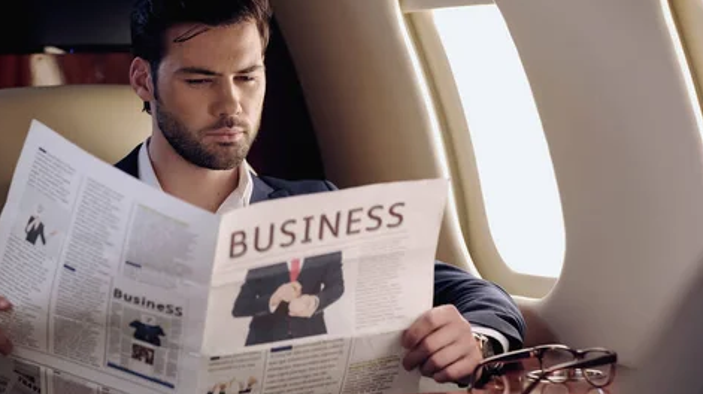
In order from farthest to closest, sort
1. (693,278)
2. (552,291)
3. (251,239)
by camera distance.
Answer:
1. (552,291)
2. (251,239)
3. (693,278)

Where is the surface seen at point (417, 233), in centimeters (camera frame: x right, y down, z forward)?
(8, 5, 146)

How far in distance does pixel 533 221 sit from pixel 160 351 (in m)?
1.43

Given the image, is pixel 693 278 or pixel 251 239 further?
pixel 251 239

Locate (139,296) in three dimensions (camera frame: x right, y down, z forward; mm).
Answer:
(-259, 121, 1403)

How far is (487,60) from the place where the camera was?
267 centimetres

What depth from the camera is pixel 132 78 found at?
215 centimetres

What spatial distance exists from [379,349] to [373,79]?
1.33 meters

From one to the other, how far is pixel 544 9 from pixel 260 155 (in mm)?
1024

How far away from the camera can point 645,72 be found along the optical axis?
2.06 m

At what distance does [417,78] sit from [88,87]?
83 centimetres

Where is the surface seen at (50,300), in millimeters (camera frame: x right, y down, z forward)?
(-390, 134, 1481)

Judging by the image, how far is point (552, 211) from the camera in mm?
2622

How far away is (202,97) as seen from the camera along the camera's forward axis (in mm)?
2007

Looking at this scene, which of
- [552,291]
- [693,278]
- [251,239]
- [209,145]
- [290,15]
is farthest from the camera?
[290,15]

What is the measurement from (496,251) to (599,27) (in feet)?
2.43

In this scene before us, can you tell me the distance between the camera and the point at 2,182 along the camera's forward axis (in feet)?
6.54

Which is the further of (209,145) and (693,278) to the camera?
(209,145)

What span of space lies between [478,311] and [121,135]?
2.53ft

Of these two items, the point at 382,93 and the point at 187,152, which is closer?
the point at 187,152

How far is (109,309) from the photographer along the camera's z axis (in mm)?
1433

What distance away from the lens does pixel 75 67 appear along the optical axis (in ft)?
8.52

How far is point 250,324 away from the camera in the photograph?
1387mm
